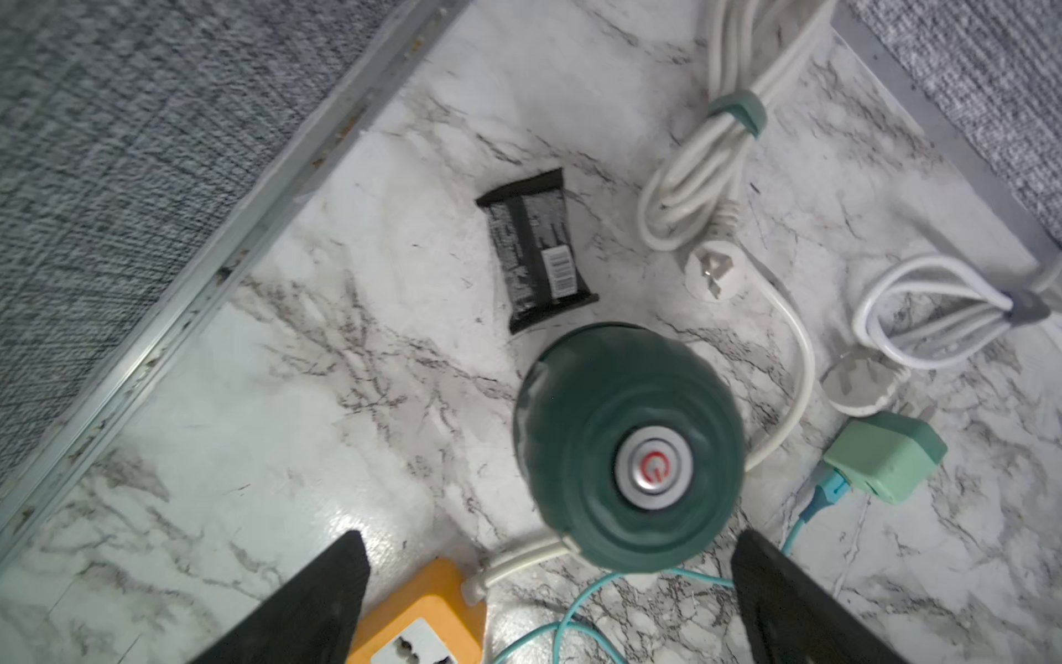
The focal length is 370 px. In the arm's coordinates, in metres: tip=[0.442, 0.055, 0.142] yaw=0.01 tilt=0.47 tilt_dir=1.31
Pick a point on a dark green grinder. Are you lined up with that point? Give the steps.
Dark green grinder: pixel (629, 449)
Going straight down, the gripper lands at: (530, 498)
Offset right in the picture ≈ 0.030 m
Offset up in the picture ≈ 0.017 m
Picture right, in the arm's axes = (cos(yaw), sin(yaw)) = (cos(0.01), sin(0.01)) = (1.000, 0.010)
Picture up, in the arm's axes = (-sin(yaw), cos(yaw)) = (-0.010, 1.000)
Move = offset right × picture right + offset up × picture up = 0.030 × (1.000, 0.010) + 0.017 × (-0.010, 1.000) = (0.030, 0.017) m
Target = tip + move = (0.442, 0.055) + (0.030, 0.017) = (0.472, 0.072) m
Length of the move = √(0.030² + 0.017²) = 0.034 m
Lined up (within 0.02 m)? 0.034 ≥ 0.02, so no
